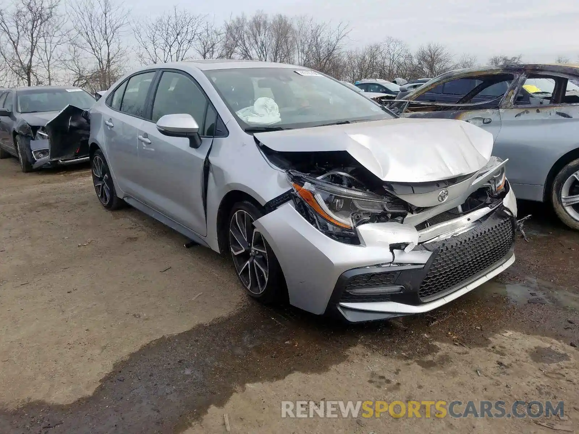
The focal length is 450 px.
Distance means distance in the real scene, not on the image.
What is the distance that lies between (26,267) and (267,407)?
2966 mm

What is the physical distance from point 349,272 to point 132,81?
3.53 m

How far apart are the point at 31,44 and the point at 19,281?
19381 millimetres

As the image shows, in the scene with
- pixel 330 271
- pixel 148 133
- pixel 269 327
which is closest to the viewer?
pixel 330 271

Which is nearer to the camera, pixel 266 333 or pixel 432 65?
pixel 266 333

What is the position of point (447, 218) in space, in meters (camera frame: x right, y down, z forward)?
(0.97, 0.01, 2.78)

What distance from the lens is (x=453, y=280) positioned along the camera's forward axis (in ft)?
8.95

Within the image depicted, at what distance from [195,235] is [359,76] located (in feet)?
103

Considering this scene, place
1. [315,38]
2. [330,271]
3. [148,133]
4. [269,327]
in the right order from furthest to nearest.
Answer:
[315,38] > [148,133] > [269,327] > [330,271]

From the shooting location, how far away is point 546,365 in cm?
245

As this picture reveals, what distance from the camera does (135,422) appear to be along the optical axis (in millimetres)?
2170

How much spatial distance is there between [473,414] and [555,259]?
2218mm

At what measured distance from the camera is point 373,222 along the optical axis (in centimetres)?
254

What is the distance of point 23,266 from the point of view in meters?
4.10

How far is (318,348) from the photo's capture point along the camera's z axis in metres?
2.69

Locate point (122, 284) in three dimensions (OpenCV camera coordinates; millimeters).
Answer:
(-1345, 547, 3658)

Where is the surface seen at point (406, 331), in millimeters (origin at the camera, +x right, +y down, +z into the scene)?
(727, 712, 2826)

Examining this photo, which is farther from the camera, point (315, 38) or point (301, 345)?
point (315, 38)

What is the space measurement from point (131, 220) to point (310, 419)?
12.4 feet

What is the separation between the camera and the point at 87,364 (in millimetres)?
2648

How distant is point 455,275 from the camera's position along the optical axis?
272 cm

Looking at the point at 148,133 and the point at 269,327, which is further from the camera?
the point at 148,133

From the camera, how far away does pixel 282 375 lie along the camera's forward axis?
2461mm
